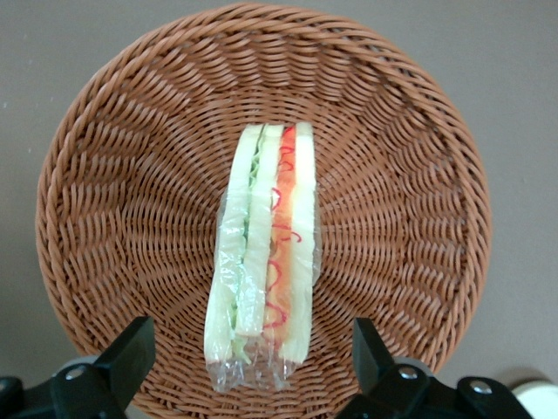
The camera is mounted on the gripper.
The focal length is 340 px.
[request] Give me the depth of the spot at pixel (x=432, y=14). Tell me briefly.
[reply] In camera coordinates, the spot at pixel (x=432, y=14) has a depth of 24.4 centimeters.
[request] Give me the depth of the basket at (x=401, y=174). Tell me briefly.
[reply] In camera coordinates, the basket at (x=401, y=174) has a depth of 24.8 centimeters.
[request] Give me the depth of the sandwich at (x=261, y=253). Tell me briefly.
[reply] In camera coordinates, the sandwich at (x=261, y=253) has a depth of 17.0 centimeters.
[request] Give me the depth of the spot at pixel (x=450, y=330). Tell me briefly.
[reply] In camera coordinates, the spot at pixel (x=450, y=330) has a depth of 22.3 centimeters.
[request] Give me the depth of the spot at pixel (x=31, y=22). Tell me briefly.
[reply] In camera coordinates, the spot at pixel (x=31, y=22) has a depth of 24.7 centimeters.
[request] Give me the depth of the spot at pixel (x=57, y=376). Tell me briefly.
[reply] In camera coordinates, the spot at pixel (x=57, y=376) has a depth of 10.2 centimeters.
